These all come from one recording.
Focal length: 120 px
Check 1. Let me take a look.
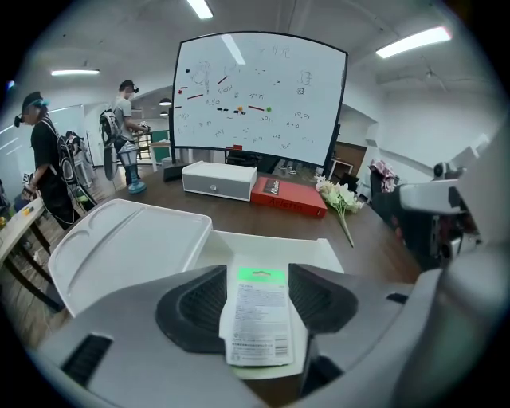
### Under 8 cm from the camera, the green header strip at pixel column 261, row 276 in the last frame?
no

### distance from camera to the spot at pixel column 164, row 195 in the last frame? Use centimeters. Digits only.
36.2

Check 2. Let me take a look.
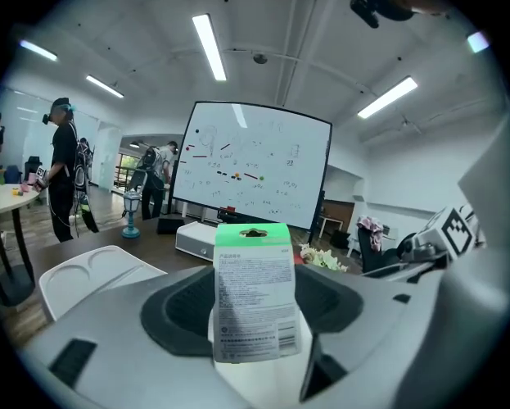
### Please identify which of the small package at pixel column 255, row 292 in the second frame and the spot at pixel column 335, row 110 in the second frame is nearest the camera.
small package at pixel column 255, row 292 in the second frame

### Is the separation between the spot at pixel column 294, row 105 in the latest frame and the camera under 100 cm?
no

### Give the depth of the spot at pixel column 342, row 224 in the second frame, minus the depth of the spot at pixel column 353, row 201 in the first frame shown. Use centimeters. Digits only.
282.4

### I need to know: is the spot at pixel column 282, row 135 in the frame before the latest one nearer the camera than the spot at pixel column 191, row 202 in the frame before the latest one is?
no

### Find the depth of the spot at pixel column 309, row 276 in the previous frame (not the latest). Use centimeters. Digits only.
7.0

